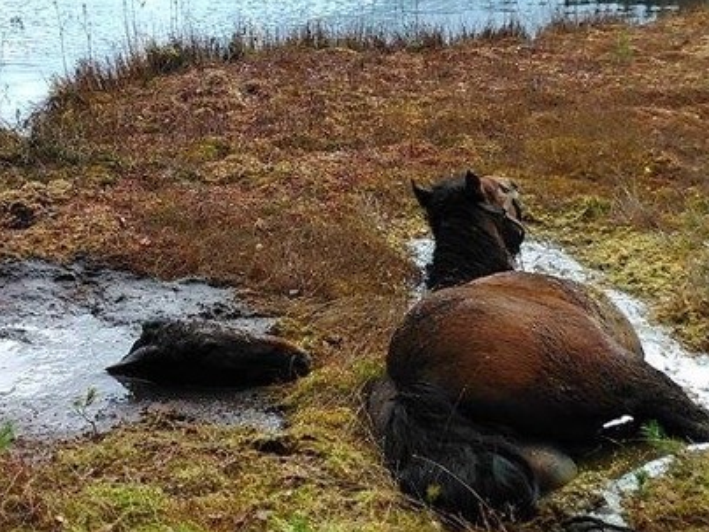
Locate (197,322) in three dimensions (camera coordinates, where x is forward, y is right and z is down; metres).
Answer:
(6.77, -1.00, 0.36)

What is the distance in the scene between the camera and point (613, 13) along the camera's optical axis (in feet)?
75.0

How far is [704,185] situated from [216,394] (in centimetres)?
579

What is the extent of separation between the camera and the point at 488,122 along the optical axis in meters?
12.5

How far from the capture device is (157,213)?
31.1 ft

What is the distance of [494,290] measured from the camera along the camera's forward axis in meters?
5.51

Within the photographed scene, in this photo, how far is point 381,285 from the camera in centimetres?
805

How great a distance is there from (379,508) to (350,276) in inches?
140

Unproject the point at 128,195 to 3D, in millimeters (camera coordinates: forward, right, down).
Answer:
(10018, -2109, -657)

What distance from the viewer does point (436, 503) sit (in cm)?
472

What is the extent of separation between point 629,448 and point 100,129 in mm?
8661

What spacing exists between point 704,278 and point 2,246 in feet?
18.5

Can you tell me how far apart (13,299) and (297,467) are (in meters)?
3.67

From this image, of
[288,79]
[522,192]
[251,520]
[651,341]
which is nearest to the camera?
[251,520]

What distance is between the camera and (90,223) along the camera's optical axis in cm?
925

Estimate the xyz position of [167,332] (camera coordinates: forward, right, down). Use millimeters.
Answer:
(6584, -1155, 416)

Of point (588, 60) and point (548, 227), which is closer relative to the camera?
point (548, 227)

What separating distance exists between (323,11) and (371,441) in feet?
66.4

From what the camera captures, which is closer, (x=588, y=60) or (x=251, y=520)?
(x=251, y=520)

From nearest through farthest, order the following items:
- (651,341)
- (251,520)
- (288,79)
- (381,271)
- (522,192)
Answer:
(251,520)
(651,341)
(381,271)
(522,192)
(288,79)

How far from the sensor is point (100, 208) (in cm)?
964

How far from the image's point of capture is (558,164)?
35.9 ft
